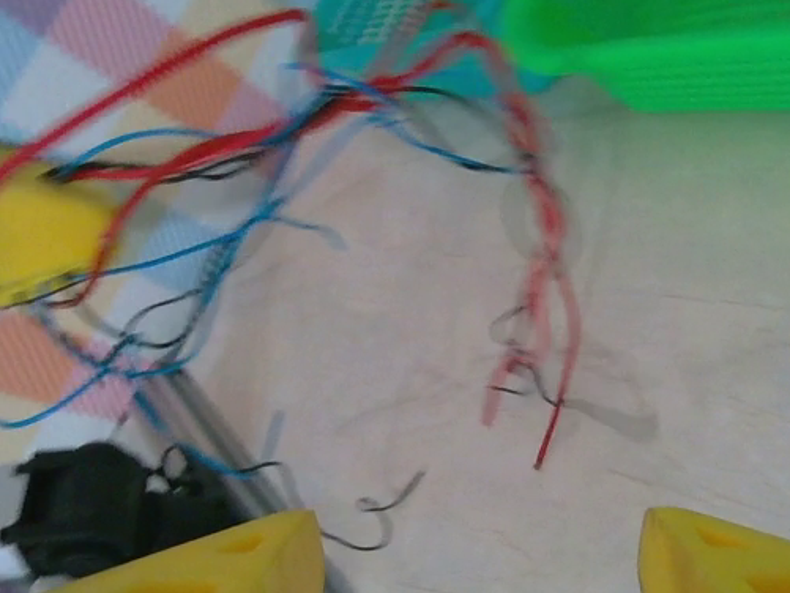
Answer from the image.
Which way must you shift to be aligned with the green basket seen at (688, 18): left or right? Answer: right
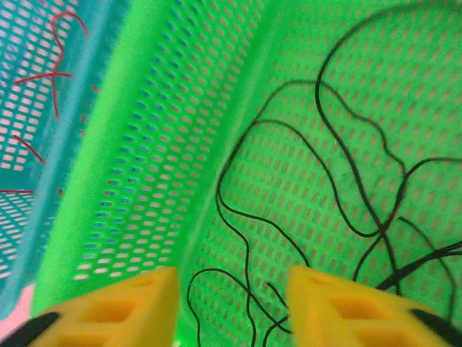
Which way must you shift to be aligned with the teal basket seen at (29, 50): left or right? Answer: left
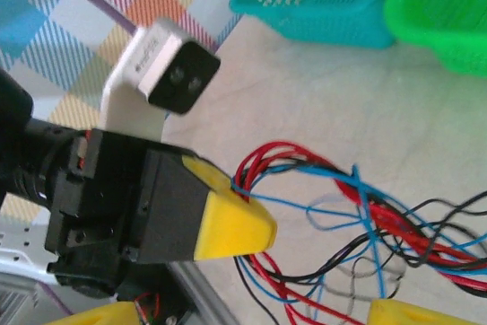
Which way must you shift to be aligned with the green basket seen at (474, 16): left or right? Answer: right
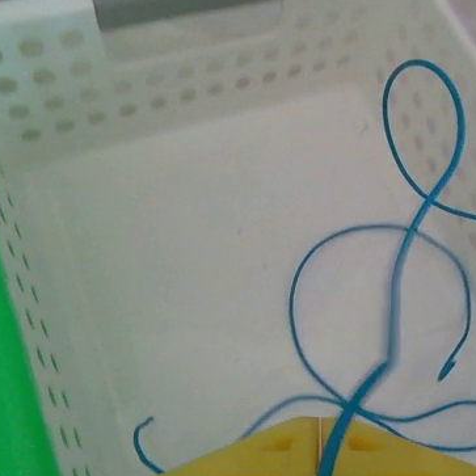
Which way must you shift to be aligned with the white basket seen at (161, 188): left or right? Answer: left
